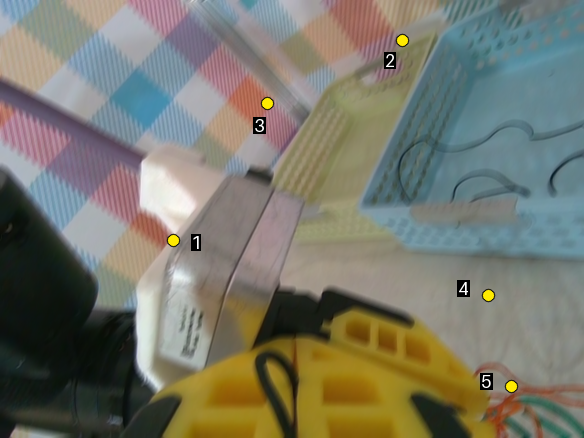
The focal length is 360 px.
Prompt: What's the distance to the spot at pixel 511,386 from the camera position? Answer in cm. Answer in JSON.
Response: {"answer_cm": 24.3}

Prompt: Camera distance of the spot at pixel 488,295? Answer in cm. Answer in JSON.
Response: {"answer_cm": 29.2}

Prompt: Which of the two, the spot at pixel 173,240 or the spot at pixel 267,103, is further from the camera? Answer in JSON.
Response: {"answer": "spot at pixel 267,103"}

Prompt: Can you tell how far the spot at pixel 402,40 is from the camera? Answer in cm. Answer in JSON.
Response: {"answer_cm": 59.0}

